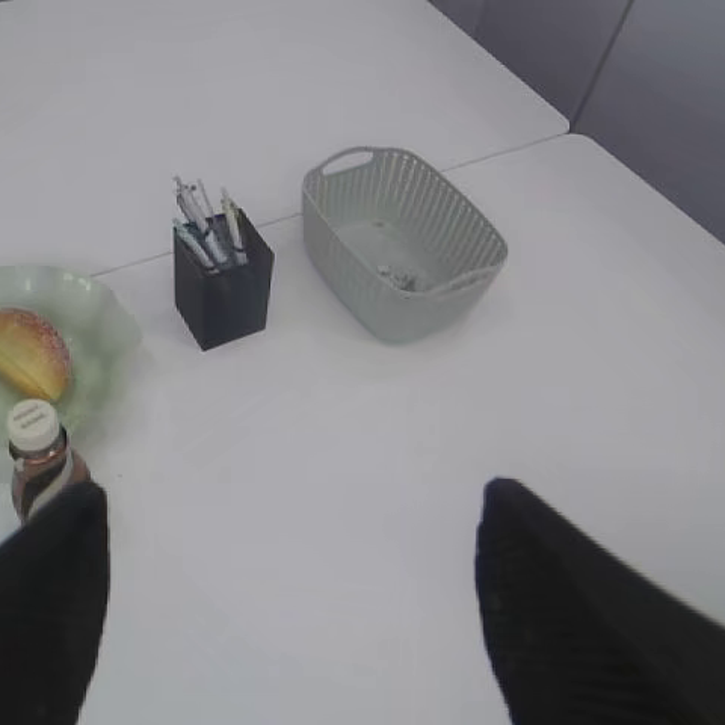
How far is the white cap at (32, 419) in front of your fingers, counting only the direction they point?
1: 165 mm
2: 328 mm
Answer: 2
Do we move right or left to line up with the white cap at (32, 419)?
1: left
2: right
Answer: 1
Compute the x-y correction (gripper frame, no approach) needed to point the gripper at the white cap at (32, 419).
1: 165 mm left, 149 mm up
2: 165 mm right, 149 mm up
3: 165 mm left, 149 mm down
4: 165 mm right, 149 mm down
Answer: 3
